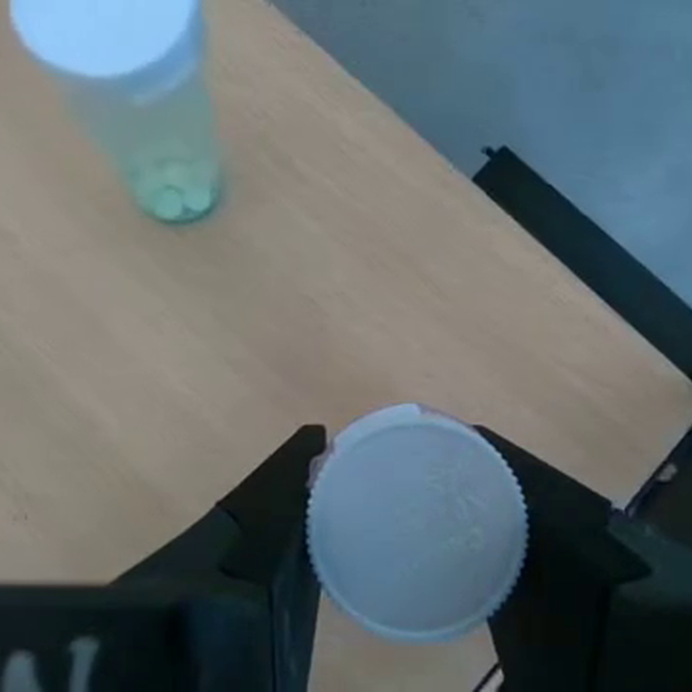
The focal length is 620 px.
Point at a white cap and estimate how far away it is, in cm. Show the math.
Pixel: (416, 510)
Edge pixels: (315, 479), (517, 574)
Size in pixels = √((517 − 315)² + (574 − 479)²) = 223 px
Actual size ≈ 2.6 cm
Distance from the camera = focal length × actual size / size in pixels = 620 × 2.6 / 223 = 7.2 cm
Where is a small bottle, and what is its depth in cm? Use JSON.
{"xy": [116, 47], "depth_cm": 8.5}
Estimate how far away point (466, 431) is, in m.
0.074
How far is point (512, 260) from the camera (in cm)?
15.0
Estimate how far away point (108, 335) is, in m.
0.141
